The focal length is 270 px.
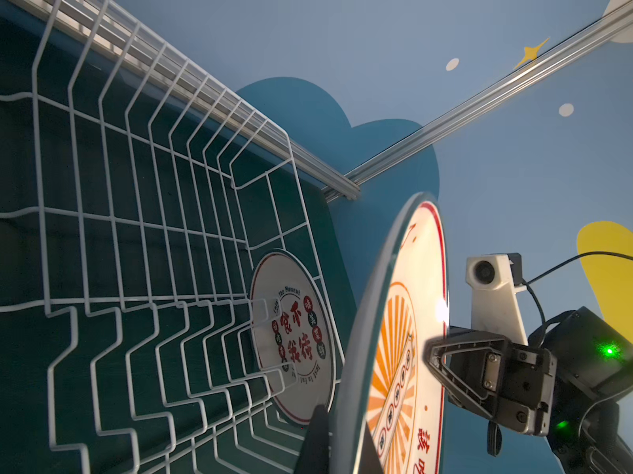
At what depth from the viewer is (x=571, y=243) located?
20.66 inches

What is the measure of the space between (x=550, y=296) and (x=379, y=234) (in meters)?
0.408

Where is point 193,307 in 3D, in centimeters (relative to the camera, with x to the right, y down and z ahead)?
(-14.5, 8.0, 32.6)

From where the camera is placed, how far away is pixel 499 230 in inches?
23.38

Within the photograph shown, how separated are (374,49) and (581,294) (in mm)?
609

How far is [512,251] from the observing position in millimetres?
579

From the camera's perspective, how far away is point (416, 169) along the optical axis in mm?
701

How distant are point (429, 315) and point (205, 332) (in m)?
0.263

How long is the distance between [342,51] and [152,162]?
0.315 m

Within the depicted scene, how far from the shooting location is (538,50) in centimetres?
53.4

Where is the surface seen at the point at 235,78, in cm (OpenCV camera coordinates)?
(-11.9, -22.3, 42.7)

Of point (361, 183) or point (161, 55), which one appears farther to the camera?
point (361, 183)

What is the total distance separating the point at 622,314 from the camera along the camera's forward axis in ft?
1.539

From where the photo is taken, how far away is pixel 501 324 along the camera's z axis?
22.8cm

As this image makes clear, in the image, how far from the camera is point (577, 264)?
514 millimetres

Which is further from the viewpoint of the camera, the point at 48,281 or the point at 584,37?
the point at 584,37

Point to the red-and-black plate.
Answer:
(294, 337)

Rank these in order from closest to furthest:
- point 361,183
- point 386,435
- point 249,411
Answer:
point 386,435 → point 249,411 → point 361,183
